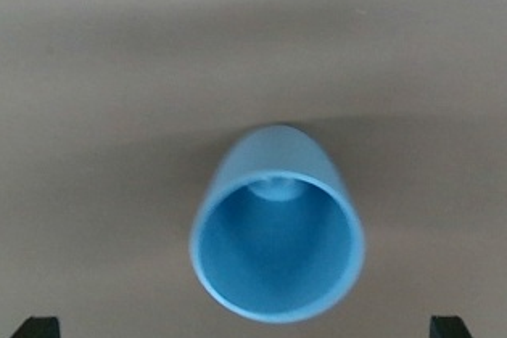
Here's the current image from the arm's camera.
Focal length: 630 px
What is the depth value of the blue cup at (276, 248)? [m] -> 0.356m
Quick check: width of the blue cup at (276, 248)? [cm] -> 8.1cm
